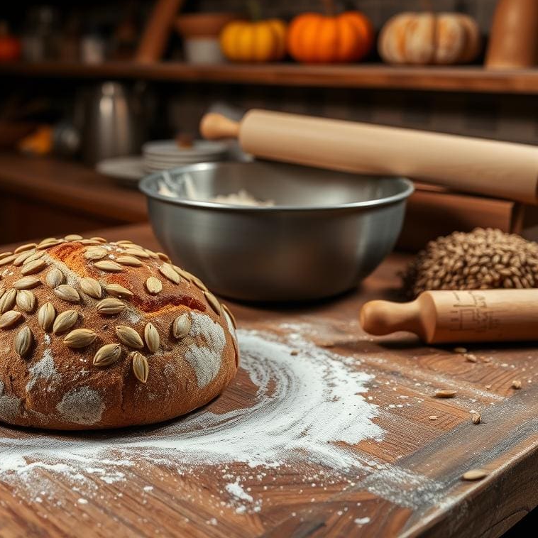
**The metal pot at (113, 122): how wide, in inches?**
Around 4.8in.

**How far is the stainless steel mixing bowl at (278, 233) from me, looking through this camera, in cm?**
Around 110.1cm.

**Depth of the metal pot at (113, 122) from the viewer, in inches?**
Around 87.9in.

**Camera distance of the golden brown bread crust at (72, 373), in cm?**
Around 90.3cm.

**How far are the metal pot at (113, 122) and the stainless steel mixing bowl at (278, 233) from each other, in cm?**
Around 118.3cm.

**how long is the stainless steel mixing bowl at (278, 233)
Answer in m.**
Around 0.244m.

